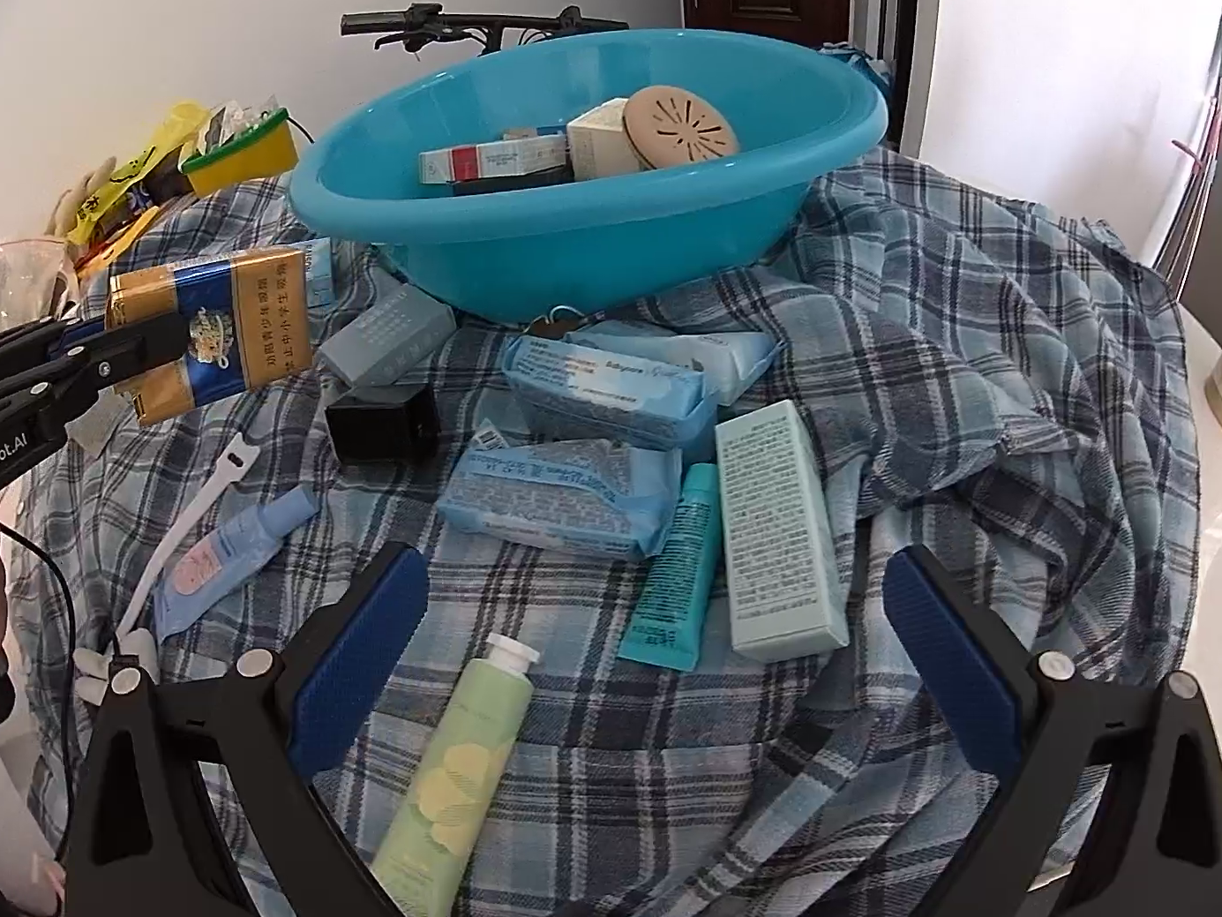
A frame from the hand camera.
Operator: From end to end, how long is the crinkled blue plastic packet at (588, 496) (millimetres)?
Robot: about 78 millimetres
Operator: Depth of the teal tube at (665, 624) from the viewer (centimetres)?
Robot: about 15.7 centimetres
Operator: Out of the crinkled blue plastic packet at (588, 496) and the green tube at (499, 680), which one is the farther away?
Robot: the crinkled blue plastic packet
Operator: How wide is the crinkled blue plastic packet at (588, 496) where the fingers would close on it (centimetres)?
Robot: about 3.8 centimetres
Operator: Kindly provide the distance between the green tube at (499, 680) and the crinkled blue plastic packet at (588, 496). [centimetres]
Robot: about 6.6 centimetres
